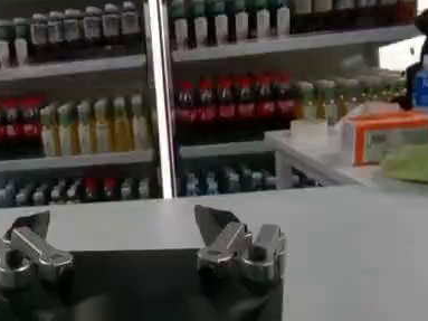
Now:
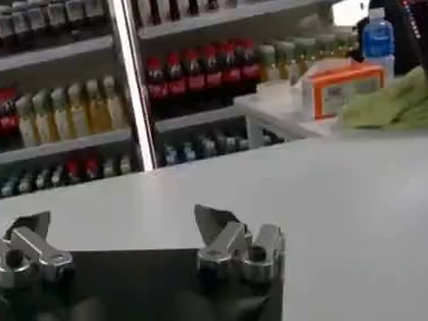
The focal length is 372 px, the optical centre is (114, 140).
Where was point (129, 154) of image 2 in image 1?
[148, 177]
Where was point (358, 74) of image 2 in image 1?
[407, 122]
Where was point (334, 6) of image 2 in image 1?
[381, 48]
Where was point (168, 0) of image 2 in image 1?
[206, 25]
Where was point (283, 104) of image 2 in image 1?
[318, 145]
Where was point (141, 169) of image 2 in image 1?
[160, 194]
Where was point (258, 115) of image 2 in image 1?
[290, 153]
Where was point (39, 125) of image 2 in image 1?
[61, 136]
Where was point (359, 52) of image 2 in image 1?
[407, 98]
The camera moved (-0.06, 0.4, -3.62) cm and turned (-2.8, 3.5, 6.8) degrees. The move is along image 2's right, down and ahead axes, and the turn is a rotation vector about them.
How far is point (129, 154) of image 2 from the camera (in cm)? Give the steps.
Match in image 1: (148, 177)
Lens distortion: small
Corrected for the turn = (148, 177) rotated by (2.8, -3.5, -6.8) degrees = (128, 156)
Parallax in y = 156 - 154 = 2 px, too small to triangulate
Depth by eye ≈ 161.2 cm
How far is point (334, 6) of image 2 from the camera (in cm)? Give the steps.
Match in image 1: (381, 48)
Lens distortion: small
Corrected for the turn = (381, 48) rotated by (2.8, -3.5, -6.8) degrees = (338, 4)
Parallax in x = 338 - 334 = 4 px, too small to triangulate
Depth by eye ≈ 165.4 cm
